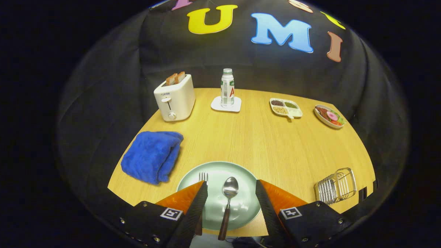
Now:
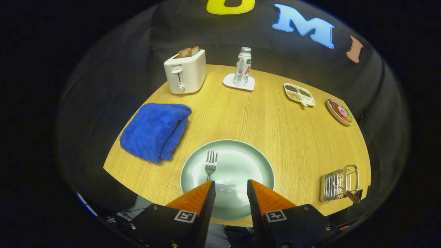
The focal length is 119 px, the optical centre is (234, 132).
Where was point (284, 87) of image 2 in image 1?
[270, 103]
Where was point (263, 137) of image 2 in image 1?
[250, 155]
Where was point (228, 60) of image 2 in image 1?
[214, 82]
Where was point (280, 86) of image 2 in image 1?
[266, 102]
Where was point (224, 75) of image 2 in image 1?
[212, 99]
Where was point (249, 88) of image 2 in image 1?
[235, 109]
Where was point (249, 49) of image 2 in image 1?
[230, 70]
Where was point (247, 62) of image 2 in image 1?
[230, 84]
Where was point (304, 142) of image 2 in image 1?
[293, 155]
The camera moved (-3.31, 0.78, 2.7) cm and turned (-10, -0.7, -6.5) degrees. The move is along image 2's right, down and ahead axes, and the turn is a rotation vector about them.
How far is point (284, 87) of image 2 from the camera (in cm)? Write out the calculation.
Match in image 1: (270, 103)
Lens distortion: too large to triangulate
Depth ≈ 52.9 cm
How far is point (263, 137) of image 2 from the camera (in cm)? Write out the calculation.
Match in image 1: (250, 155)
Lens distortion: small
Without the rotation = (250, 155) rotated by (10, 0.7, 6.5) degrees = (250, 136)
Shift in x = 250 − 263 = -13 px
Pixels from centre = 250 − 234 = 16 px
Depth = (focal length × move right − pixels from centre × move ahead) / shift = (119 × (-3.31) − 16 × 2.7) / (-13) = (-393.89 − 43.2) / (-13) = -437.09 / (-13) = 33.6 cm
